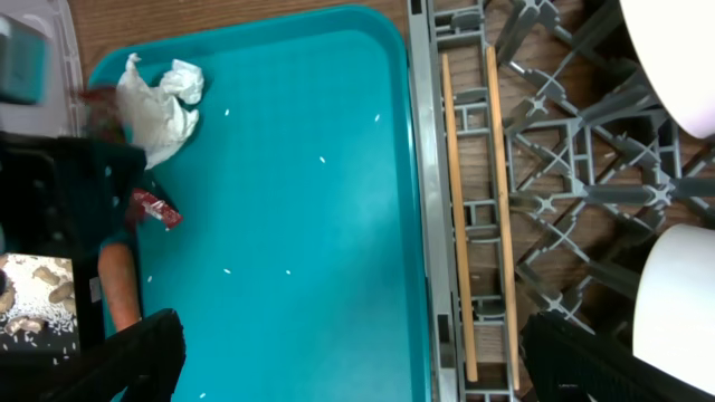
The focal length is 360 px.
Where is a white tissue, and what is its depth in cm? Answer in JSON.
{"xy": [162, 123], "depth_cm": 30.7}
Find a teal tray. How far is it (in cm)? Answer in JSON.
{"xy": [288, 179], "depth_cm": 31.1}
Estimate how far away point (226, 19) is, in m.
0.324
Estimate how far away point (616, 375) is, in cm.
6.4
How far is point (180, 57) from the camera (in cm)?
32.9
